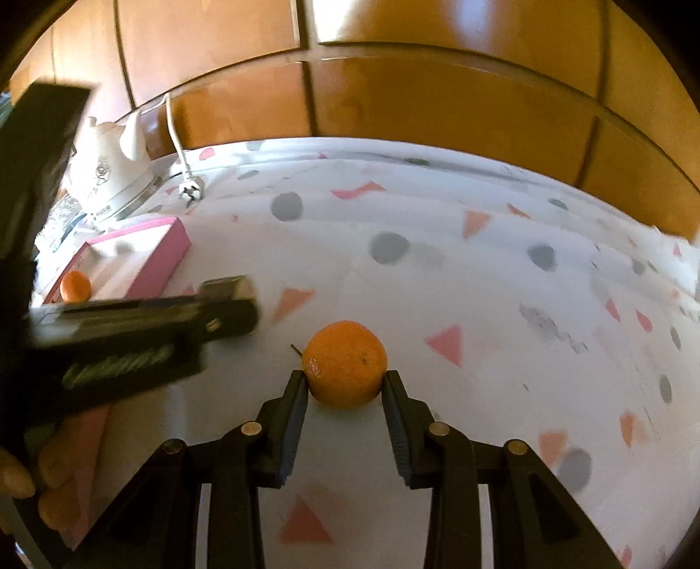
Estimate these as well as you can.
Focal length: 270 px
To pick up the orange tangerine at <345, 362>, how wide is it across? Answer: About 36 mm.
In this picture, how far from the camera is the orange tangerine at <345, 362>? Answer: About 108 mm.
